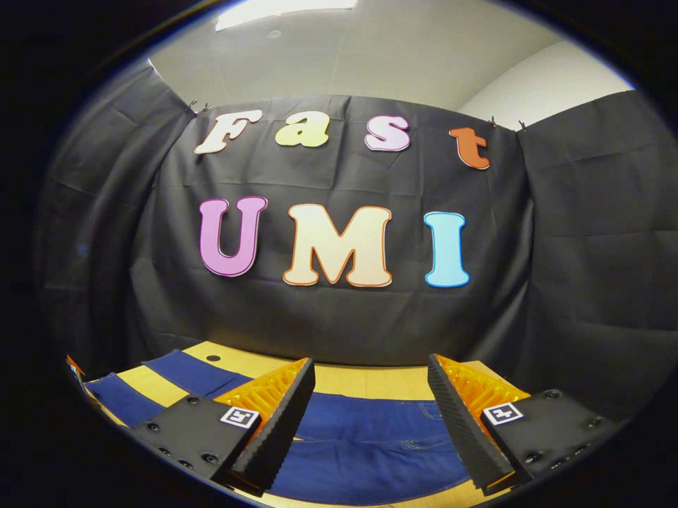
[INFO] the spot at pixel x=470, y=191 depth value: 74 centimetres
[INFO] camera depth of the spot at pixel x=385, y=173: 74 centimetres
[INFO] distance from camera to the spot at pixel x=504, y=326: 71 centimetres
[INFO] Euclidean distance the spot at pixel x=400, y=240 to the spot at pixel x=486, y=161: 61 centimetres
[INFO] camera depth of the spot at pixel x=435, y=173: 75 centimetres
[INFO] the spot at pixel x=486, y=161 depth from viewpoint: 76 centimetres
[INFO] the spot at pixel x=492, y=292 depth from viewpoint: 71 centimetres
